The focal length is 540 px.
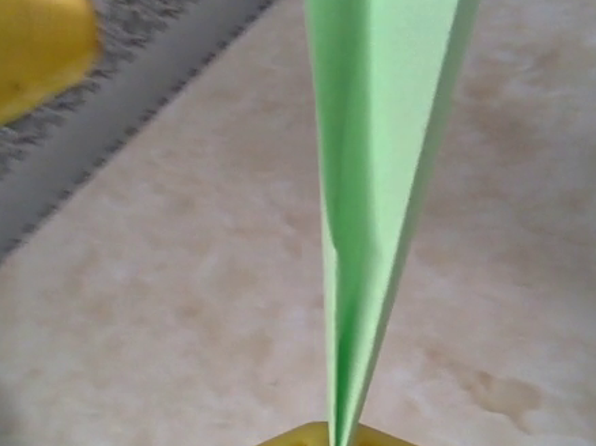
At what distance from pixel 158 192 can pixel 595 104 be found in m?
0.413

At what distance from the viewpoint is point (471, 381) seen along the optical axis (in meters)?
0.319

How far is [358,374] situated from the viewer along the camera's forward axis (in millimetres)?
70

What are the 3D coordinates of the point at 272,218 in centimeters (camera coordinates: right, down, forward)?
(-2.2, -0.4, 47.5)

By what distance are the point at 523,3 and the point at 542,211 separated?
0.252 m

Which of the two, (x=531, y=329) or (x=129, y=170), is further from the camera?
(x=129, y=170)

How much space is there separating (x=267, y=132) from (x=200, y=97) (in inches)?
5.47

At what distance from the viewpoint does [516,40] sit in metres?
0.486

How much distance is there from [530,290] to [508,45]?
0.840ft

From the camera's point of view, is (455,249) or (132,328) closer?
(455,249)

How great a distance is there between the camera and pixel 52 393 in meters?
0.456

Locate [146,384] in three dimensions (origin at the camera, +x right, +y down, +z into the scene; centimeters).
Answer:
(-11.9, 12.7, 42.1)

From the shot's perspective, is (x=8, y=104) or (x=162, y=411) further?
(x=162, y=411)

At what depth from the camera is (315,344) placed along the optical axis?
38.1 cm

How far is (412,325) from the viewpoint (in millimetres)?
358

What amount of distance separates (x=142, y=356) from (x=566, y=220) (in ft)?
1.119

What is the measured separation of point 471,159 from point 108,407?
0.349 metres

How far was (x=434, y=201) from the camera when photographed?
41.4cm

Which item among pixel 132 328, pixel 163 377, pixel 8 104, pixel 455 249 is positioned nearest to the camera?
pixel 8 104

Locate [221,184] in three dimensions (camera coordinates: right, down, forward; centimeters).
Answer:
(-7.5, -3.7, 53.3)

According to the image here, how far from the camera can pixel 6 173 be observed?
64.6 cm

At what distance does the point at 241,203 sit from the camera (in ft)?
1.655

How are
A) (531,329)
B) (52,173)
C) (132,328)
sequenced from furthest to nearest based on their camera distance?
(52,173), (132,328), (531,329)
